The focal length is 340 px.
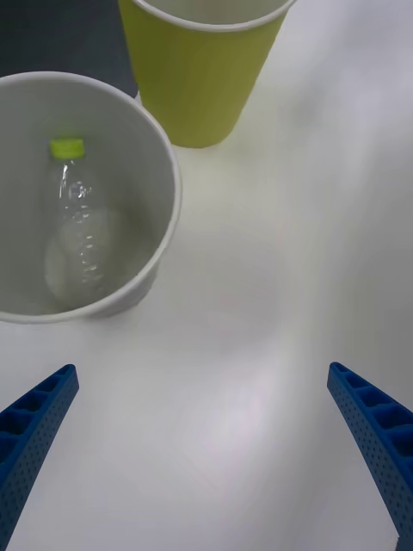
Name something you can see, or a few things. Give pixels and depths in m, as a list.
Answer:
- bottle (77, 228): 0.470 m
- gray bin (176, 199): 0.263 m
- green bin (202, 78): 0.373 m

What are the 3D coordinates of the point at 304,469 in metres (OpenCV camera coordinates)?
(0.131, 0.255, 0.445)

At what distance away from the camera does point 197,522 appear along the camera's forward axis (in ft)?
1.37

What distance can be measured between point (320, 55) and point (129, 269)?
20.46 inches

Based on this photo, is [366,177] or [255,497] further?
[366,177]

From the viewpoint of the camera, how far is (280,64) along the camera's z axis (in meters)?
0.59

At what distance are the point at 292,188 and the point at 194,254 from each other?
0.20 meters

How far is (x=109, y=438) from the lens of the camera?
0.43 m

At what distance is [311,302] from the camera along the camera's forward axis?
1.638 ft

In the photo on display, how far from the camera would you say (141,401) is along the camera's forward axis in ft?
1.45

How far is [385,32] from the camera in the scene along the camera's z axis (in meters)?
0.64

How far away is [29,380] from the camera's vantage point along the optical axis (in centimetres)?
42.8

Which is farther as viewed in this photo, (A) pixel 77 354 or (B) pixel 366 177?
(B) pixel 366 177

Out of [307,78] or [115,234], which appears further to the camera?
[307,78]

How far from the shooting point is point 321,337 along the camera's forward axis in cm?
48.9

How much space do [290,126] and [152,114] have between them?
0.766ft

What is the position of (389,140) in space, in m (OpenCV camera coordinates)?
(0.320, -0.237, 0.583)

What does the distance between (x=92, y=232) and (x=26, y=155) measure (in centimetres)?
14.8
